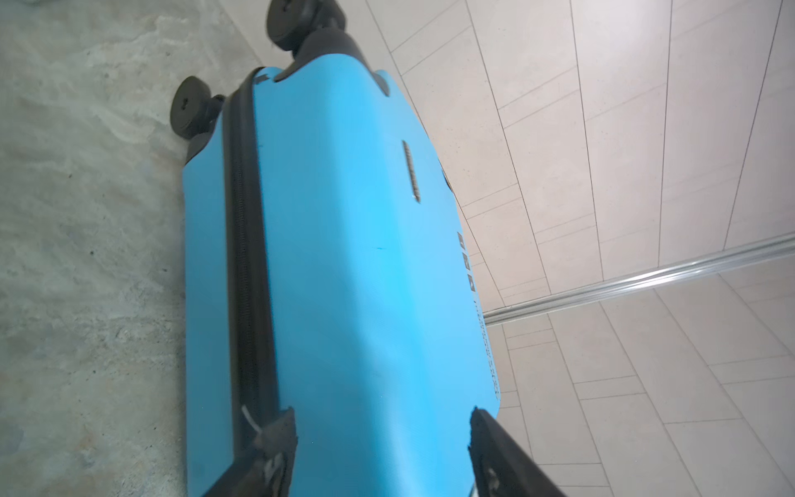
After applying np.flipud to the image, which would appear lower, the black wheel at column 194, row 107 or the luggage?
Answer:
the black wheel
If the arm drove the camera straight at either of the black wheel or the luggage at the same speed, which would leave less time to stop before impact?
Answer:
the luggage
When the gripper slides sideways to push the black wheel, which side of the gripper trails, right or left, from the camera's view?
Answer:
right
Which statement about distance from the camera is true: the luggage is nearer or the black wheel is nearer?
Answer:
the luggage is nearer
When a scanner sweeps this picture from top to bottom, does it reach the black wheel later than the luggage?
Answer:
no
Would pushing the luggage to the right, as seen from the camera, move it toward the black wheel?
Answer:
no
